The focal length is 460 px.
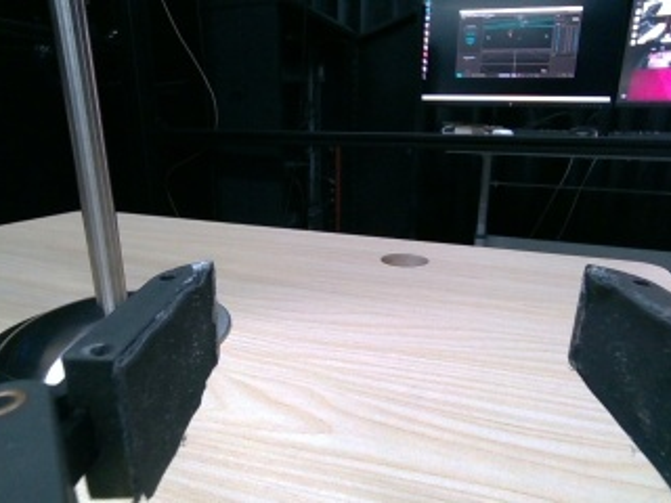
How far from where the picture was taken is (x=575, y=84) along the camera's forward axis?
0.90m

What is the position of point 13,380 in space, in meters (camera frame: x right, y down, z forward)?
(-0.178, 0.071, 0.256)

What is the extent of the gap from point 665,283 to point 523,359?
22.9 cm

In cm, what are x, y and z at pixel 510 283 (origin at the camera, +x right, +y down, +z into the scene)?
(15.9, 2.9, 40.9)

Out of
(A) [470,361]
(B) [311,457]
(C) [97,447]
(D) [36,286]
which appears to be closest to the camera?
(C) [97,447]

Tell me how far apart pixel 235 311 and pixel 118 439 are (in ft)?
0.96

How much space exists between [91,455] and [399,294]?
1.087 ft

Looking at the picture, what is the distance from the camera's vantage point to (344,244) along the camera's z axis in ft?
1.78

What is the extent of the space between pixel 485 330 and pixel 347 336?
0.10 m

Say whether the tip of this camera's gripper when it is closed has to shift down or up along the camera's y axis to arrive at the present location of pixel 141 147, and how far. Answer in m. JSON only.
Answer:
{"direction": "up", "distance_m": 0.257}

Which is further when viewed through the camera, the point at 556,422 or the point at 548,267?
the point at 548,267

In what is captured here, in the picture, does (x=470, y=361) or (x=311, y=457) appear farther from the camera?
(x=470, y=361)

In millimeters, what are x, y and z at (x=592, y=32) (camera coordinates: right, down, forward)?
(499, -426, 862)

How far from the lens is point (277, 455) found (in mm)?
199

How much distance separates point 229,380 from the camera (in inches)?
10.12

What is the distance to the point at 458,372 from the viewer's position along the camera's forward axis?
263 mm

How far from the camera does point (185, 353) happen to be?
0.08 meters

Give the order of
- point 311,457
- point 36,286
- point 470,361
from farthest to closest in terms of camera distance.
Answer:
point 36,286 → point 470,361 → point 311,457

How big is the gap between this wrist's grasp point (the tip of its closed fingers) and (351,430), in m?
0.13

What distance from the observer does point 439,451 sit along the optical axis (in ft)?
0.66

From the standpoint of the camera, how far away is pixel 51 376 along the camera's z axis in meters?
0.26

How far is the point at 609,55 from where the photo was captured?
0.86 m

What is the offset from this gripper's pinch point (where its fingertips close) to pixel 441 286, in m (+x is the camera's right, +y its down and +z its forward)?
(0.082, 0.024, 0.289)

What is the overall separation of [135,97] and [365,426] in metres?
1.08

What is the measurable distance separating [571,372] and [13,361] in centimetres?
32.9

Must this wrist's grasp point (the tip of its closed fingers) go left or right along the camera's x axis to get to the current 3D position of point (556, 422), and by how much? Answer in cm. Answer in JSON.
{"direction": "right", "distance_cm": 9.5}

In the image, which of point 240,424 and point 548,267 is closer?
point 240,424
